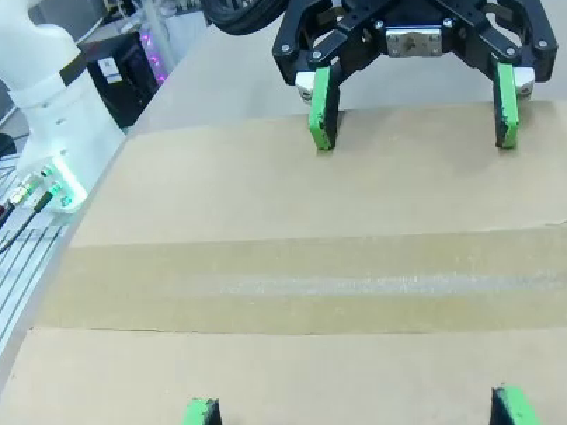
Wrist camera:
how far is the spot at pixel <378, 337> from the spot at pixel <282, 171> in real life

4.5 in.

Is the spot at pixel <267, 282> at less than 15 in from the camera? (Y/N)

Y.

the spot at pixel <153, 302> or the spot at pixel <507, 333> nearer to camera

The spot at pixel <507, 333>.

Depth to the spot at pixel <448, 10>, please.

10.0 in.

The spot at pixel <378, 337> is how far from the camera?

6.8 in.

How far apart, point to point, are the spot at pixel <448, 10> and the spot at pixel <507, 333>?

7.2 in.

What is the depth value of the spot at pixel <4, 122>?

123.7 in.

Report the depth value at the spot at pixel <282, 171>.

10.2 in.

